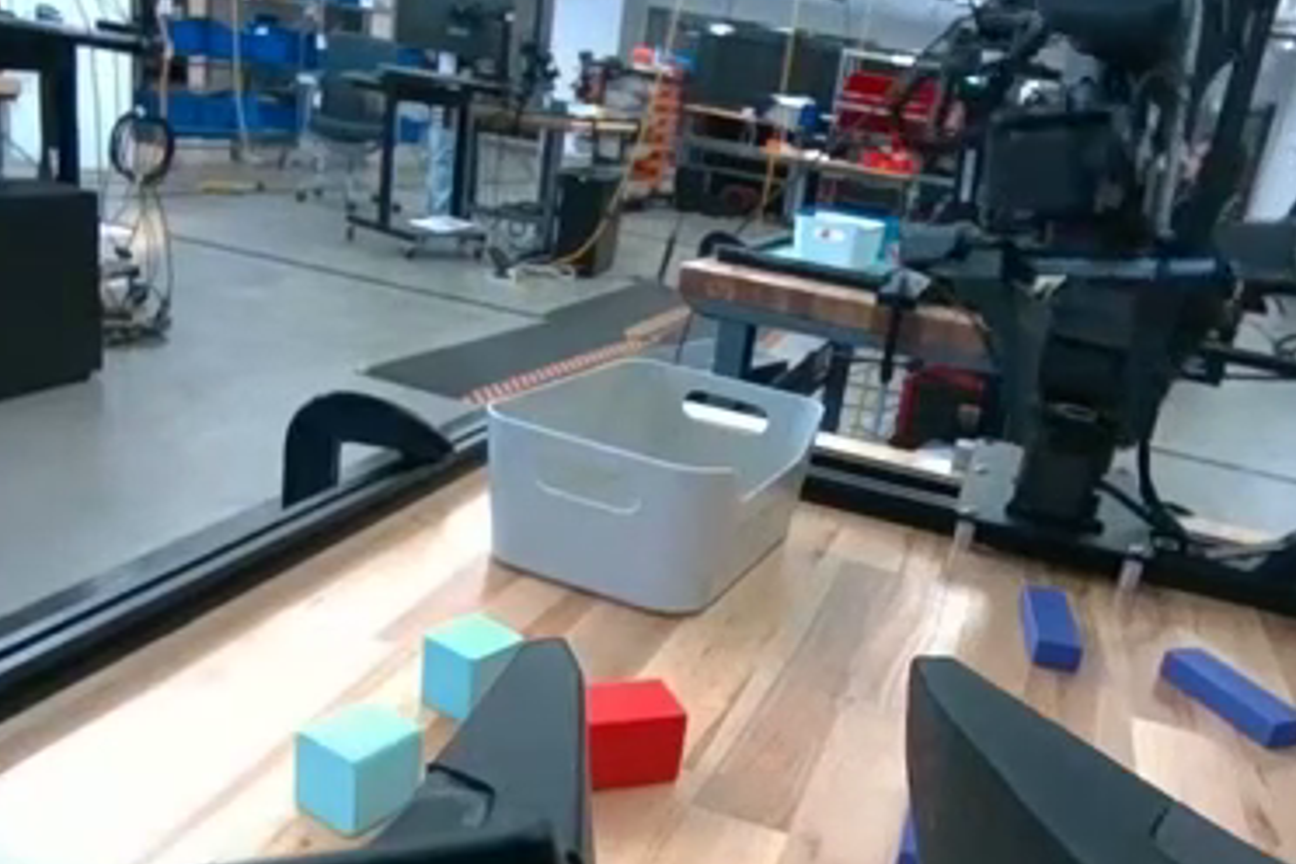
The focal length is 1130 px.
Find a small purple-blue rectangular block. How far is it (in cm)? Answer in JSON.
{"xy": [1262, 715], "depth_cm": 54.0}
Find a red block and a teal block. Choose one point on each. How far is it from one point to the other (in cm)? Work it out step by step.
Red block: at (635, 715), depth: about 41.6 cm
Teal block: at (472, 646), depth: about 44.3 cm
Difference across the image: about 7.0 cm
Depth difference = 44.3 - 41.6 = 2.7 cm
Total distance = sqrt(difference across the image^2 + depth difference^2) = sqrt(7.0^2 + 2.7^2) = 7.5 cm
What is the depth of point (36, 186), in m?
3.04
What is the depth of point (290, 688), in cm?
44.9
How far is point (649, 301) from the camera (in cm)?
453.0
